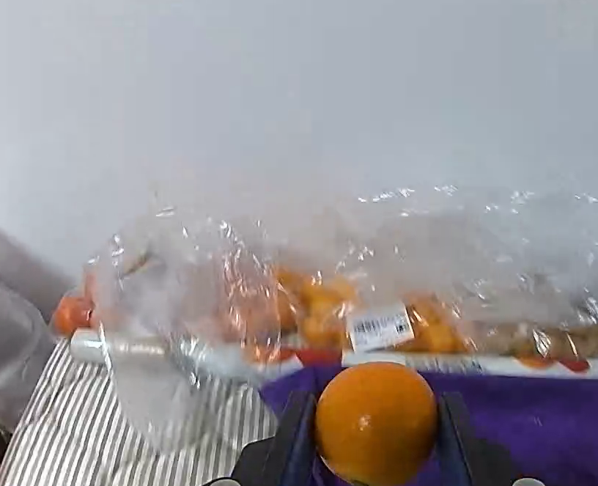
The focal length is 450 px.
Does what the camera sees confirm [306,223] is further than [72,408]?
Yes

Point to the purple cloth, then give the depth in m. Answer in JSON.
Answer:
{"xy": [587, 440], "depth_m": 0.300}

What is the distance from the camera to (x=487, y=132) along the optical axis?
415 millimetres

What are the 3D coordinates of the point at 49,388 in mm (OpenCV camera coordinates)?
(-229, 120, 345)

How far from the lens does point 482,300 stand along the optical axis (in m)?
0.401

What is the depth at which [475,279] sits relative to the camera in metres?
0.407

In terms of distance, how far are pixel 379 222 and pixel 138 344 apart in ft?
0.804

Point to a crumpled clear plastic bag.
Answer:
(308,294)

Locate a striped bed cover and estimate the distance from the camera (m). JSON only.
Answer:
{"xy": [89, 440], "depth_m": 0.304}

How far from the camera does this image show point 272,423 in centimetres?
33.2

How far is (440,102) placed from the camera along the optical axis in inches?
15.94

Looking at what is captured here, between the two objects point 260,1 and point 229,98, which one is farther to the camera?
point 229,98

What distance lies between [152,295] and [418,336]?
0.238 m

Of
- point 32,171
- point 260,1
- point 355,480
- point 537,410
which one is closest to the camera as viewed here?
point 355,480

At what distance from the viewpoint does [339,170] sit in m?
0.434

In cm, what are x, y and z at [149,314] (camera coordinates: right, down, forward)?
(-12.9, 5.7, 36.8)

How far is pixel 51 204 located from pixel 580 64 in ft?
1.958

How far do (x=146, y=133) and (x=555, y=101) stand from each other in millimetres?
416

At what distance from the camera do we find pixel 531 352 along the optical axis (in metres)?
0.384

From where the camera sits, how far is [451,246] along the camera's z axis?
1.351 ft
